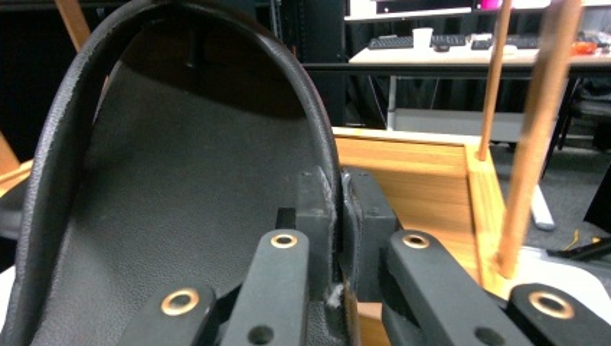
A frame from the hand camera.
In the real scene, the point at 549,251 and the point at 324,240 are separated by 1.56 m, point to point.
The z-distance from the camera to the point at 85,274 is 0.13 m.
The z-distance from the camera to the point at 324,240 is 0.08 m.
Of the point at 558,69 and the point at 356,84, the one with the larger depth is the point at 356,84.
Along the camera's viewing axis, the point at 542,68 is 0.12 m out.
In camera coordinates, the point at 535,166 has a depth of 0.13 m.
